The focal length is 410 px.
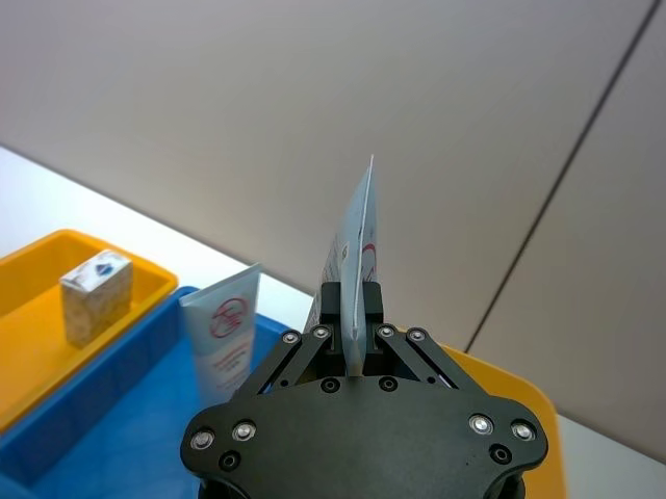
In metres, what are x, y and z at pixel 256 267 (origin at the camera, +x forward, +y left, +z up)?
(0.346, 0.066, -0.017)

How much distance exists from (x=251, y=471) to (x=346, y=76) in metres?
0.37

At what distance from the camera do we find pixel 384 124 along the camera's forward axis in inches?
15.80

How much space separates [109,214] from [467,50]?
0.58 m

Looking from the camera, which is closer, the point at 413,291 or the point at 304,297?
the point at 413,291

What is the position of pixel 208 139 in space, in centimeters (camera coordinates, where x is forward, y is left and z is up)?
(51.9, 16.1, 13.7)

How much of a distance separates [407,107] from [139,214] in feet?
1.59

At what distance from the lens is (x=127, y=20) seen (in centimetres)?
48.0

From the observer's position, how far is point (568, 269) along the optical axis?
0.39 meters

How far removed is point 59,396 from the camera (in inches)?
13.08

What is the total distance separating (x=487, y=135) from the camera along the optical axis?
363mm

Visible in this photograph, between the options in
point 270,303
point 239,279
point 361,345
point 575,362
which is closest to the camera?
point 361,345

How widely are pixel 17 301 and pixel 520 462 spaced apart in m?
0.54

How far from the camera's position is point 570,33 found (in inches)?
11.94

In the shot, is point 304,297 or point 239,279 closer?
point 239,279

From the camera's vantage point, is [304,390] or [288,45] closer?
[304,390]

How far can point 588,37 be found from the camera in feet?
0.98

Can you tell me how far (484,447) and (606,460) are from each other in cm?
47.9

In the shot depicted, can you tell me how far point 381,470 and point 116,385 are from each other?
382mm

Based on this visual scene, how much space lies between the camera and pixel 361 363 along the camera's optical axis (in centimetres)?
15.1

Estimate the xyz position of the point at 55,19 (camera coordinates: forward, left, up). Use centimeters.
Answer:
(52.9, 36.5, 29.9)

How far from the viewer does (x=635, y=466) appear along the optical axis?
0.45 metres

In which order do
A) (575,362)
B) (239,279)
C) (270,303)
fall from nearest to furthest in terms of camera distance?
1. (239,279)
2. (575,362)
3. (270,303)
